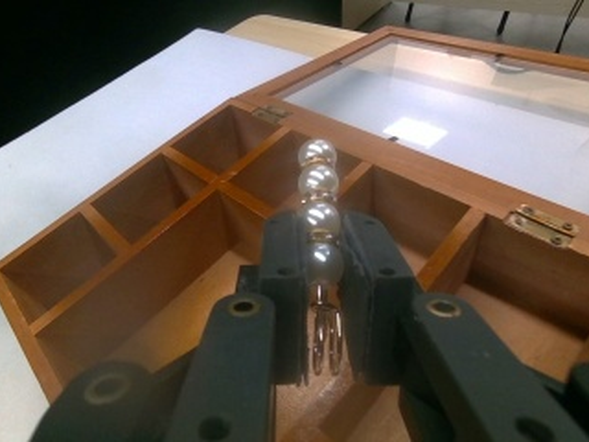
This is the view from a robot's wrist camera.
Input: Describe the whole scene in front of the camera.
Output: A dark gripper holds a hair accessory with a row of pearl-like beads and metal prongs above an open wooden box. The box is split into compartments and has a hinged lid with a clear panel. It rests on a white surface, with a darker area in the background.
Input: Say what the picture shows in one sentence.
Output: A robot gripper is holding a pearl-beaded hair accessory over an open, compartmented wooden box.
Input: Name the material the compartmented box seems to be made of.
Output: Brown wood
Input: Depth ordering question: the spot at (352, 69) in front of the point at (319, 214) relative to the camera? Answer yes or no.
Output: No.
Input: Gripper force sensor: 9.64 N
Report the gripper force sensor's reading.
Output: The gripper force sensor reads 9.64 N.
